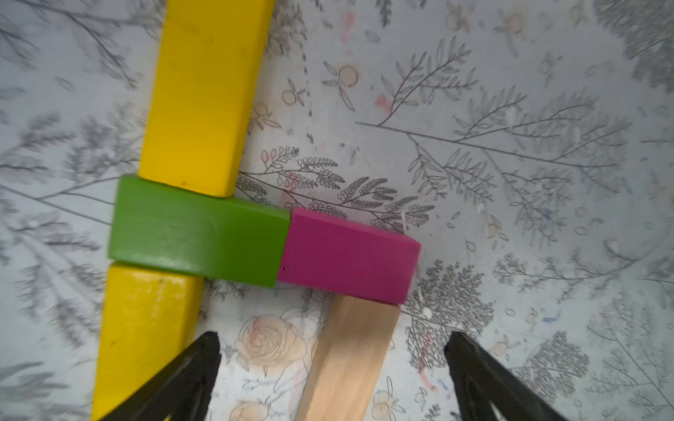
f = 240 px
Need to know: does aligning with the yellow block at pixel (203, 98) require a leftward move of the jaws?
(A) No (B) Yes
(B) Yes
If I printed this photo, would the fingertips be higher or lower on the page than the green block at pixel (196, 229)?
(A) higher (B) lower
(B) lower
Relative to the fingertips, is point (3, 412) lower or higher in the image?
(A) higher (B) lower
(B) lower
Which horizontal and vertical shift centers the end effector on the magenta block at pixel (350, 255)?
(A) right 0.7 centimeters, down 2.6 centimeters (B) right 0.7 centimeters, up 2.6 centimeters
(B) right 0.7 centimeters, up 2.6 centimeters
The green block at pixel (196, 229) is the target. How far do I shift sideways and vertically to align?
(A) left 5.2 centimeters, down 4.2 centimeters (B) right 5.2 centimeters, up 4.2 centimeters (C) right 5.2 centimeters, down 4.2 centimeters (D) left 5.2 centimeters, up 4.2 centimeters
(D) left 5.2 centimeters, up 4.2 centimeters
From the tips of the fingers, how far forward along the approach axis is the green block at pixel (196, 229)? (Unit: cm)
1.4 centimeters
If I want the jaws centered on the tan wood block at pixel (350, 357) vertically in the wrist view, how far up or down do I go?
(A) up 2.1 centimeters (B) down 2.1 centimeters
(B) down 2.1 centimeters
